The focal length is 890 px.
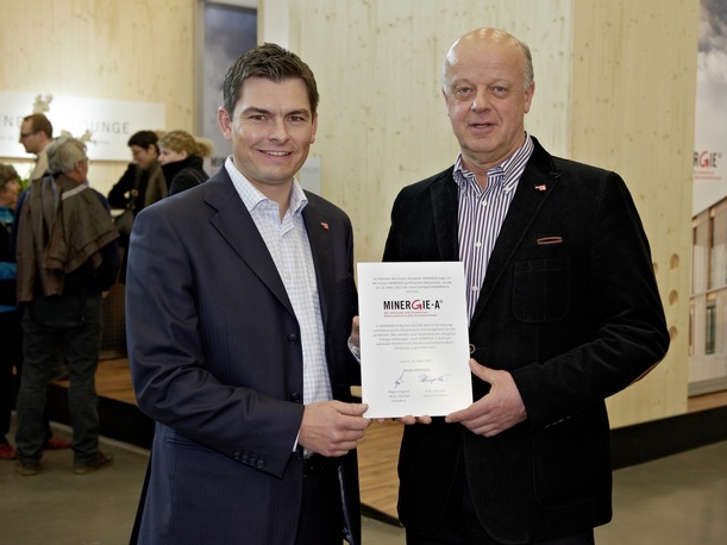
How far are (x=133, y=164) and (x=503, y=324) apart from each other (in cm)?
636

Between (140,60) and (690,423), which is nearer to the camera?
(690,423)

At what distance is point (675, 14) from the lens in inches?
210

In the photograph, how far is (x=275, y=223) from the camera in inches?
84.5

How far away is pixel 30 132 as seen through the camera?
6.42 meters

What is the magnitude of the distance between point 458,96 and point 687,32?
12.3 ft

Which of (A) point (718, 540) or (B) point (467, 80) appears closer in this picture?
(B) point (467, 80)

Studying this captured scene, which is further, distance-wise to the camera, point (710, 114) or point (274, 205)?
point (710, 114)

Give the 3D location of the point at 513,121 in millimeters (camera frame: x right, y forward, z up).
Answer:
(376, 2229, 377)

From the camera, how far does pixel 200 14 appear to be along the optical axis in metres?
10.7

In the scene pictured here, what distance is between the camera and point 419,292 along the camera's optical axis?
2.09 metres

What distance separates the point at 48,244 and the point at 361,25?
256 centimetres

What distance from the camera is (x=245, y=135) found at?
6.77ft

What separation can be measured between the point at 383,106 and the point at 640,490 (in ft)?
9.62

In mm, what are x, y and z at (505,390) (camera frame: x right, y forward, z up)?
(324, 2035, -271)

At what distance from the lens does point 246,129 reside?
2060 mm

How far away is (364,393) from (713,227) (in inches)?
217

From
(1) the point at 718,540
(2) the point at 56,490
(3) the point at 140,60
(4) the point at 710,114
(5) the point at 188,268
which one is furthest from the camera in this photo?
(3) the point at 140,60

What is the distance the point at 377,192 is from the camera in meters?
6.11

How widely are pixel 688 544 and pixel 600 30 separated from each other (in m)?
2.75

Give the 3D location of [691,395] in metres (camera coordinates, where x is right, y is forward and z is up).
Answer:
(2.37, 6.42, -0.89)

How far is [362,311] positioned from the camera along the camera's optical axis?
6.79ft

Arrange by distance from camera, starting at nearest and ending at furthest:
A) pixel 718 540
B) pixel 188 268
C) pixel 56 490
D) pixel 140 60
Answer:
pixel 188 268, pixel 718 540, pixel 56 490, pixel 140 60
